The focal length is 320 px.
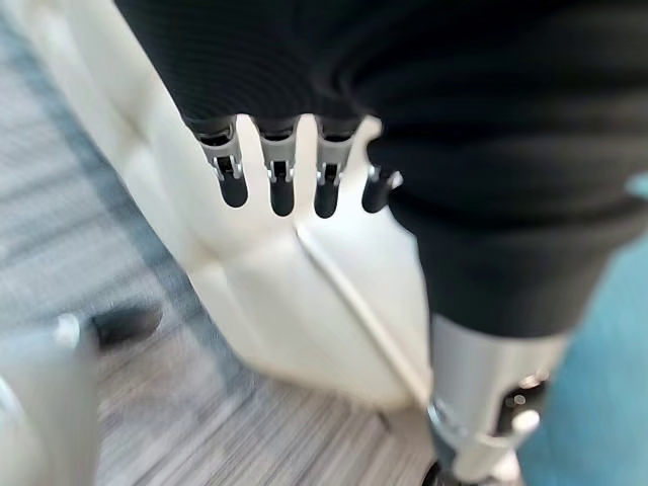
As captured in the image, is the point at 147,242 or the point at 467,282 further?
the point at 147,242

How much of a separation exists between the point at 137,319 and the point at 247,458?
344 millimetres

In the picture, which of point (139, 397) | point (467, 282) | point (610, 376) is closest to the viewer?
point (467, 282)

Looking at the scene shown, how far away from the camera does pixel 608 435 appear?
22.3 cm

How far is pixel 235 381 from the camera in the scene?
0.639 metres

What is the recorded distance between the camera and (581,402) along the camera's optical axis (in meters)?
0.227

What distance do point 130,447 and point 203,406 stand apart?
122 mm

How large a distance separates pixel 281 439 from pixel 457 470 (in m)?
0.676

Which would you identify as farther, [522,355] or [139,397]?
[139,397]

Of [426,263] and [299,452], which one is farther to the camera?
[299,452]

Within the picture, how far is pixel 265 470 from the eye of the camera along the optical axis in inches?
25.47

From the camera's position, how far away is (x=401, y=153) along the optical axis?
0.206 feet

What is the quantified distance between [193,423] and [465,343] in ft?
2.136

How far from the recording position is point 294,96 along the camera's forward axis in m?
0.080

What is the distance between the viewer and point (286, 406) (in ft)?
2.255

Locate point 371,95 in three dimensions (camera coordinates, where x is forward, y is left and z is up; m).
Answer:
(0.062, -0.008, 0.032)

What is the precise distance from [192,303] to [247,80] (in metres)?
0.613

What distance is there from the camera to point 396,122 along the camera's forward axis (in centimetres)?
6.1

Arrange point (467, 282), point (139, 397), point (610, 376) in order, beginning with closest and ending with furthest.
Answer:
point (467, 282) → point (610, 376) → point (139, 397)

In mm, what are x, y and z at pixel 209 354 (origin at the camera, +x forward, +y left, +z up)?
(622, 238, -182)

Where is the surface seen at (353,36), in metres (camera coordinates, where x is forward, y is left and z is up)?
(0.053, -0.004, 0.038)

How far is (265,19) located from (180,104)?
4.6 cm

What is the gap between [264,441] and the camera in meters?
0.653
